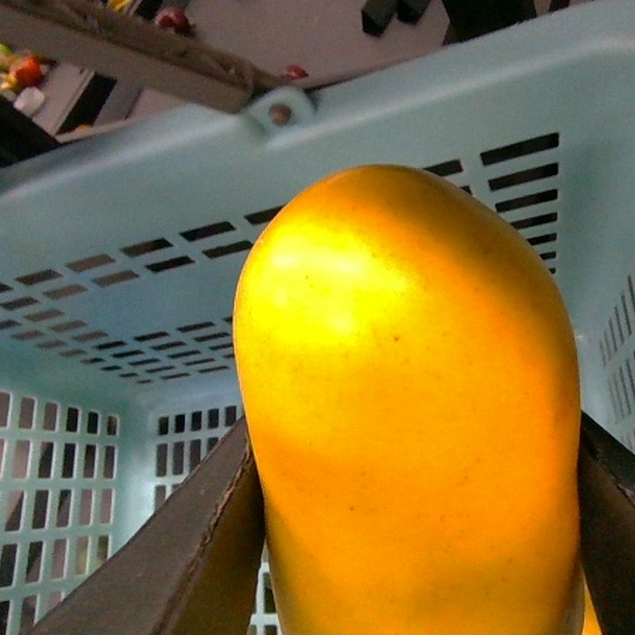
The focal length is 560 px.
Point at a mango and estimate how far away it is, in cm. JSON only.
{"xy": [407, 425], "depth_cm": 6.9}
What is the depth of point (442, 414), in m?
0.069
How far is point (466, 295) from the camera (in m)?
0.069
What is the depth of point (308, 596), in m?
0.078
